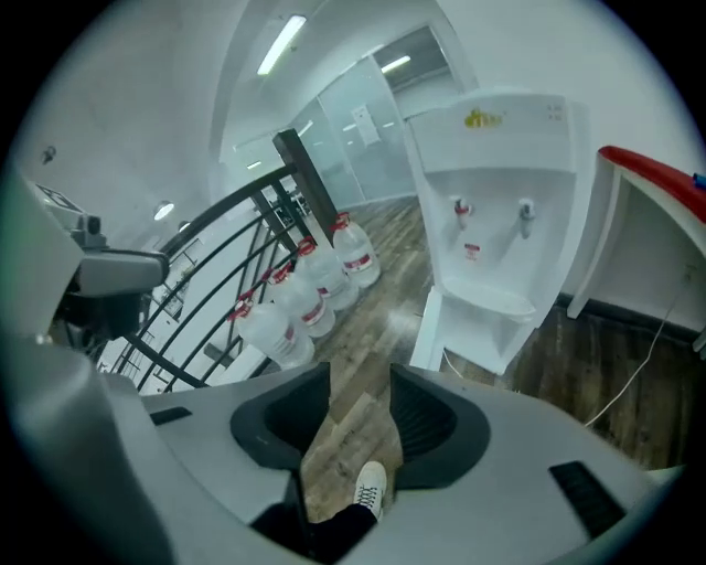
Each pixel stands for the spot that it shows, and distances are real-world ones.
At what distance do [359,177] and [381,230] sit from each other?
5.539 ft

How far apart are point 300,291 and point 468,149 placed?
95.5 cm

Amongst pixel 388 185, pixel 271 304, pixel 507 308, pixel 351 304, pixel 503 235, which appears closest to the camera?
pixel 503 235

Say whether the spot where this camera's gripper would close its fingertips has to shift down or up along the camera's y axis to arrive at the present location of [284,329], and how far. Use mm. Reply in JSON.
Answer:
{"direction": "down", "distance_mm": 246}

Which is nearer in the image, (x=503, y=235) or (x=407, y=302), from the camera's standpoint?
(x=503, y=235)

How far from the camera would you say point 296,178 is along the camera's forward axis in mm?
1179

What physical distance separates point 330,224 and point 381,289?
732 mm

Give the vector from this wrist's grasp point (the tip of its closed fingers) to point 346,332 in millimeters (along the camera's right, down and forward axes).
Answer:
(-65, 294, 936)

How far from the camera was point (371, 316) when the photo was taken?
1060 millimetres

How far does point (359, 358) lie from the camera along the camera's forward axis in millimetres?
872

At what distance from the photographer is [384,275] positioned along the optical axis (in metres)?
1.313

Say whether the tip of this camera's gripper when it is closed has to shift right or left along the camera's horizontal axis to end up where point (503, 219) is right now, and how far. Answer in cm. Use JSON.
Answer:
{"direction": "right", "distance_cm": 24.1}

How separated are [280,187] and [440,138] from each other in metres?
1.211

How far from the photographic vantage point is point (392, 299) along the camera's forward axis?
1085 mm

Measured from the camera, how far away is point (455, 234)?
0.302 meters

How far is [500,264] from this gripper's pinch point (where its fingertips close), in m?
0.345

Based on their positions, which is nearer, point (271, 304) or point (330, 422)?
point (330, 422)

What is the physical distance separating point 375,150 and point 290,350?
3.073m

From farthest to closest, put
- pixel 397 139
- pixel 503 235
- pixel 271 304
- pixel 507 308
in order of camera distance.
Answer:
1. pixel 397 139
2. pixel 271 304
3. pixel 507 308
4. pixel 503 235

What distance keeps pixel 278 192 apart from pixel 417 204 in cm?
188.1

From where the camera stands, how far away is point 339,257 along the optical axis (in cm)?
120.4

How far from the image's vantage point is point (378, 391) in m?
0.693

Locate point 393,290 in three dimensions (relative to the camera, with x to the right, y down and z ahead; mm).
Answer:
(246, 81, 1144)

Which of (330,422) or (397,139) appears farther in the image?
(397,139)

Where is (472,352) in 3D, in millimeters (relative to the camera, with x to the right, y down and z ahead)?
(494, 317, 599)

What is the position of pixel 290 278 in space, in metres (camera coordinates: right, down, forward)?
(-0.395, -0.004, 0.930)

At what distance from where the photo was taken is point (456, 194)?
240mm
